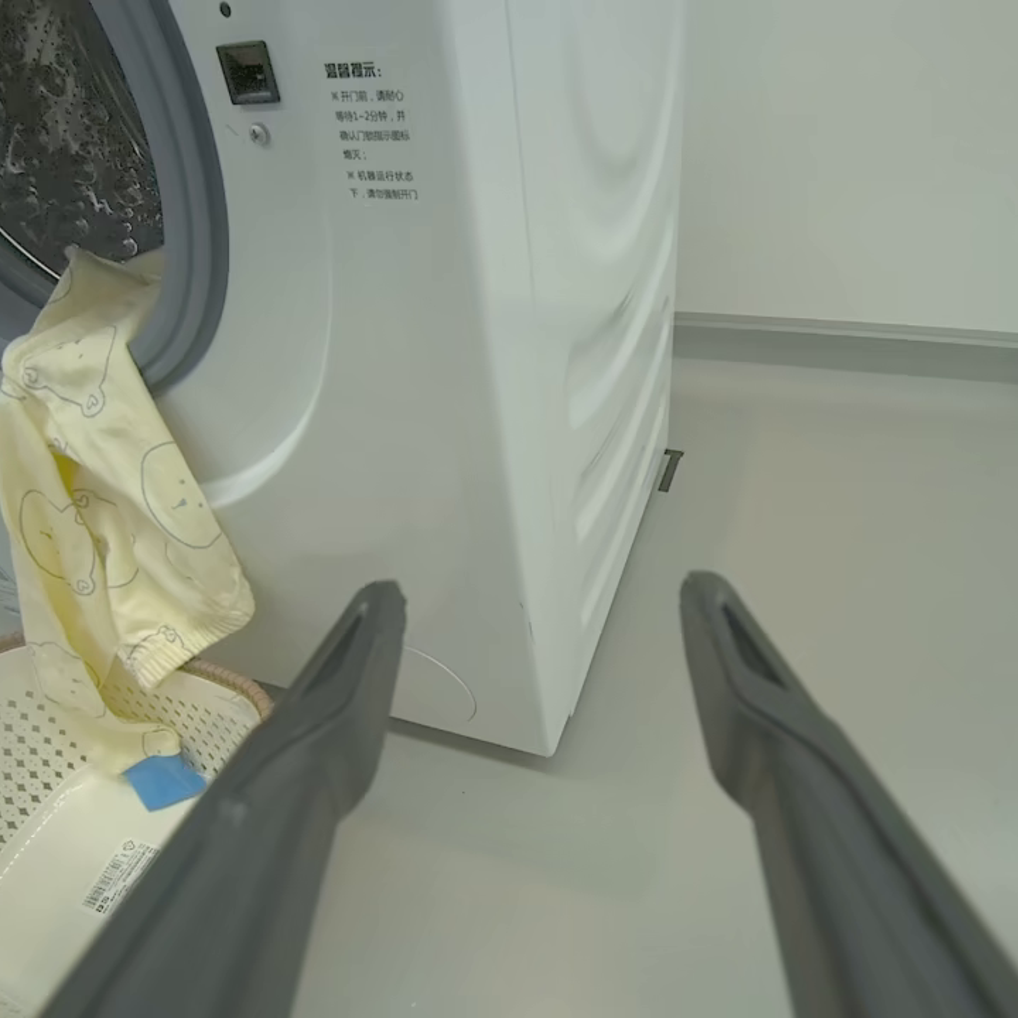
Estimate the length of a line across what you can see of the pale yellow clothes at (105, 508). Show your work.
Physical size ≈ 25.3 cm
Opposite edges: (43, 309), (161, 685)
Size in the image = √((161 - 43)² + (685 - 309)²) = 394 px
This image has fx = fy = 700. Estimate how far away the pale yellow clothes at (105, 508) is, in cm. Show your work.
Depth = focal length × physical size / size in the image = 700 × 25.3 / 394 = 44.9 cm
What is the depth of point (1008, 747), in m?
0.527
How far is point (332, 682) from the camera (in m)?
0.084
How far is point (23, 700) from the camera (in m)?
0.526
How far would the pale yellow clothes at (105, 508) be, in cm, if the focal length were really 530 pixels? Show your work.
Depth = focal length × physical size / size in the image = 530 × 25.3 / 394 = 34.0 cm
